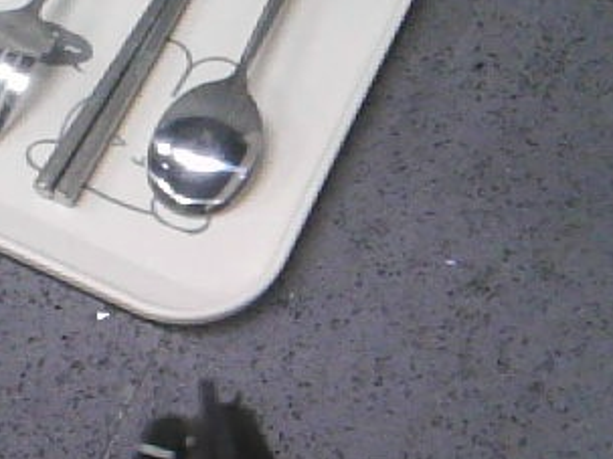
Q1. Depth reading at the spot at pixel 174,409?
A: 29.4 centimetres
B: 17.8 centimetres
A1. A

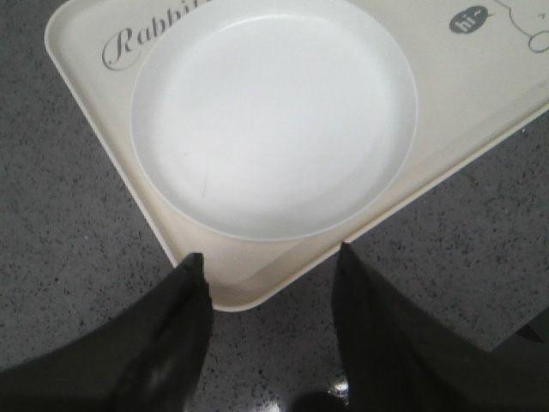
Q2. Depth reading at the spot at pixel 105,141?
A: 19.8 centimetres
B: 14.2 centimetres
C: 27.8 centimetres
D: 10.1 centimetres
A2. C

